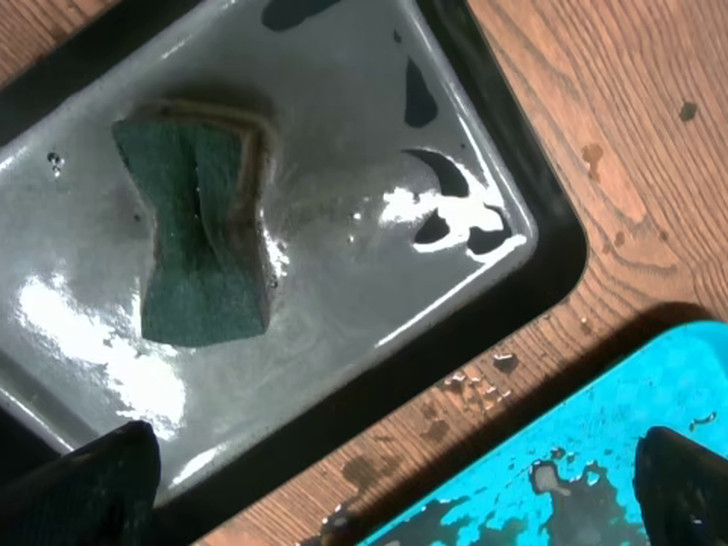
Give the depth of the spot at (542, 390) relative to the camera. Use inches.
10.8
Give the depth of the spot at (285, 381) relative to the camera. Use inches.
9.9
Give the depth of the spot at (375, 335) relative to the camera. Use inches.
9.7
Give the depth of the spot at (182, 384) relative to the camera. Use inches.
9.7
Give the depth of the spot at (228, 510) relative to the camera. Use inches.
9.3
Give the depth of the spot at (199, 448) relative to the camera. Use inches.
10.2
